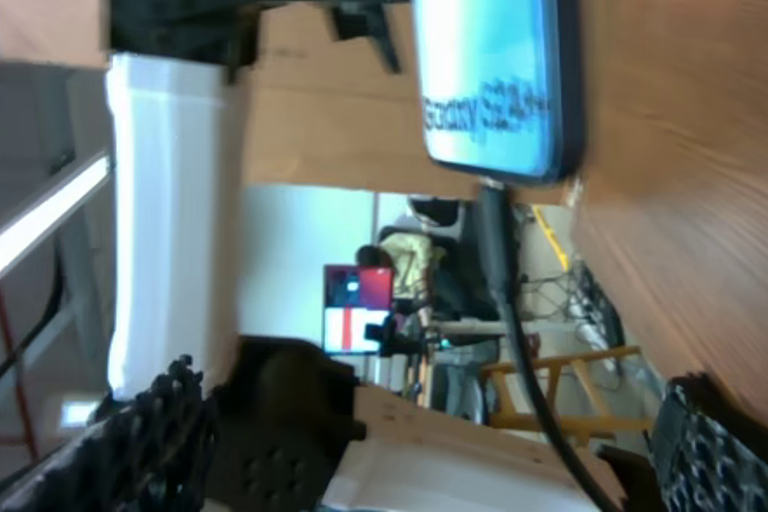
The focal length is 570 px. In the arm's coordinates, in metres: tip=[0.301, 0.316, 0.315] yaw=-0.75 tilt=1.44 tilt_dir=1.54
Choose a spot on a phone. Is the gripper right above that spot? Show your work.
Phone: at (492, 28)
Going straight down, the gripper lands: right of the picture
Gap right in the picture ~ 0.021 m (measured in the arm's xy plane; from this camera angle, the point appears left of the landing spot)
Gap up in the picture ~ 0.063 m
Picture right, in the arm's axes = (cos(yaw), sin(yaw)) = (cos(-0.75), sin(-0.75)) = (0.732, -0.682)
Picture up, in the arm's axes = (-sin(yaw), cos(yaw)) = (0.682, 0.732)
Move = gap right * picture right + gap up * picture up = 0.021 * (0.732, -0.682) + 0.063 * (0.682, 0.732) = (0.058, 0.032) m
New position = tip + move = (0.301, 0.316) + (0.058, 0.032) = (0.359, 0.348) m
Length of the move = sqrt(0.058**2 + 0.032**2) = 0.066 m
Lined up (within 0.02 m)? 0.066 >= 0.02, so no
